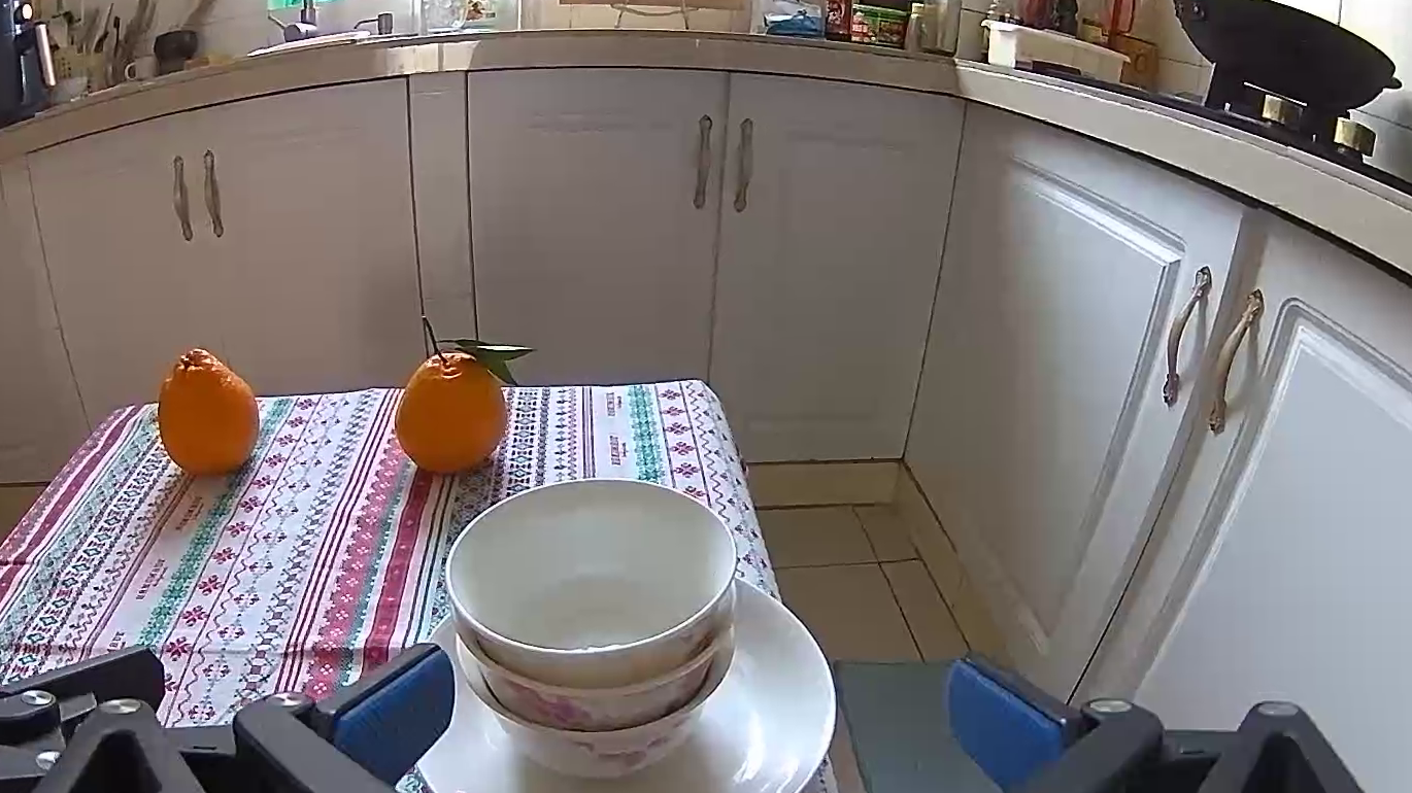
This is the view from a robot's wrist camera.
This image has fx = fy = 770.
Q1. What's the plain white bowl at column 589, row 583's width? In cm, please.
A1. I'd estimate 10.5 cm.

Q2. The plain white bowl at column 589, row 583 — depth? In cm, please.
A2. About 31.6 cm.

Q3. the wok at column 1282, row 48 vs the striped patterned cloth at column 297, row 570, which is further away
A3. The more distant is the wok.

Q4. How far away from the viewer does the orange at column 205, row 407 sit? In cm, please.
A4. The depth is 46.3 cm.

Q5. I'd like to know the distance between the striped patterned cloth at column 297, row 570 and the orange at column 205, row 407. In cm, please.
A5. 15.4 cm

